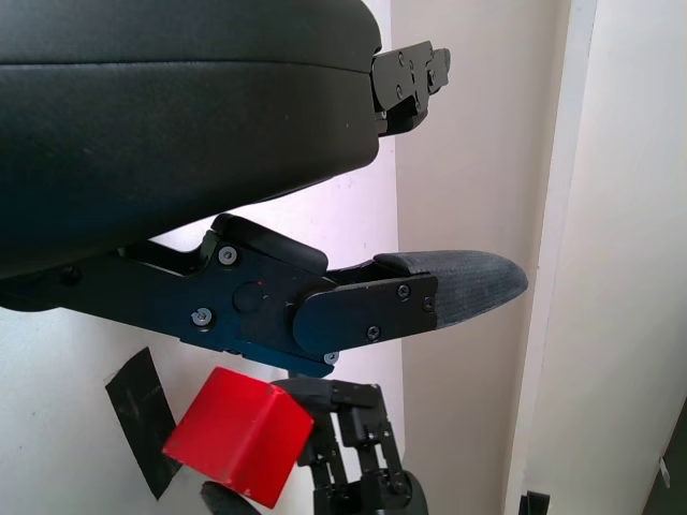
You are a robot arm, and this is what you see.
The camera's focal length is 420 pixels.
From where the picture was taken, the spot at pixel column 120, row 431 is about 8 in away.
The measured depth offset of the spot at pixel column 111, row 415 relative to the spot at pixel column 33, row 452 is 1 in.
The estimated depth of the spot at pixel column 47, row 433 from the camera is 6 in.
